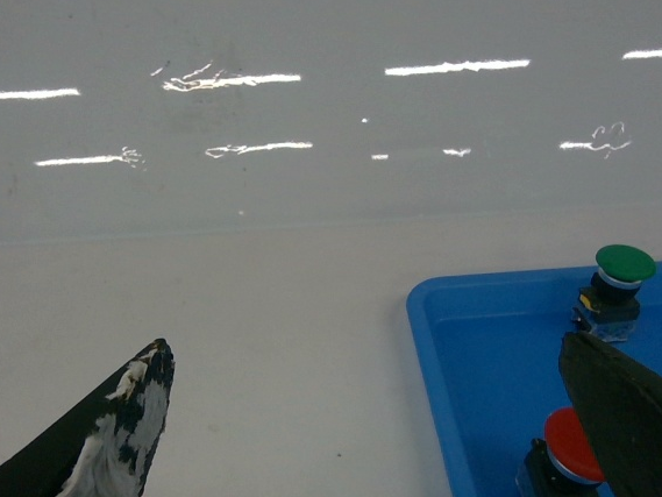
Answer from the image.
### I want the one farther from the camera, the red button located at column 572, row 455 or the point at column 133, row 377. Reply in plain English.
Seen from the camera, of the red button located at column 572, row 455 and the point at column 133, row 377 the further one is the red button located at column 572, row 455.

### What's the z-distance of the point at column 267, row 253 from the camera? [cm] Reply in plain English.
As far as I can tell, the point at column 267, row 253 is 50 centimeters from the camera.

### what is distance of the point at column 194, row 236 to the camera
[cm] Reply in plain English.
Along the camera's viewing axis, the point at column 194, row 236 is 53 centimeters out.

### What's the distance from my viewpoint to the point at column 50, row 320? [cm] Reply in plain English.
From where the picture was taken, the point at column 50, row 320 is about 43 centimeters away.

### From this vantage point, how far off is the point at column 385, row 43? [cm] Reply in plain English.
From where the picture was taken, the point at column 385, row 43 is about 50 centimeters away.

### How distant is the point at column 50, row 320 from the red button located at column 572, row 455? [cm] Reply in plain English.
The 3D distance between the red button located at column 572, row 455 and the point at column 50, row 320 comes to 43 centimeters.

### Tell me the distance from the viewpoint to the point at column 14, row 321. [cm] Reply in plain English.
The point at column 14, row 321 is at a depth of 43 centimeters.

